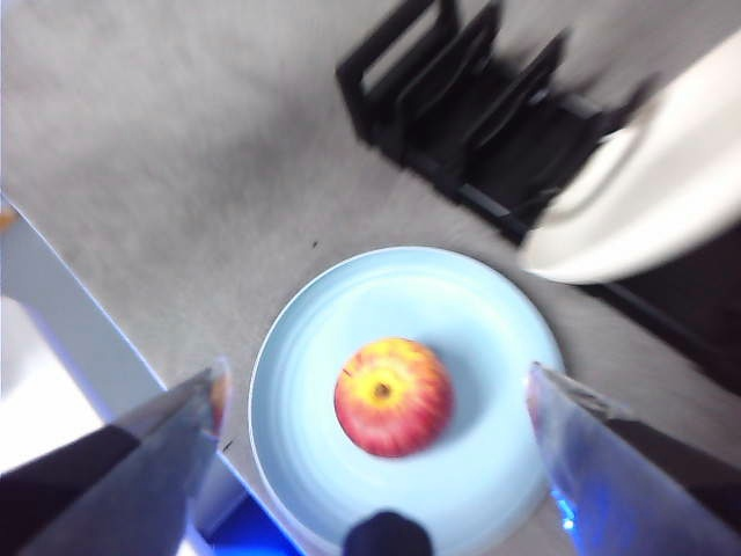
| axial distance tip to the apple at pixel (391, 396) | 4.7 inches. |
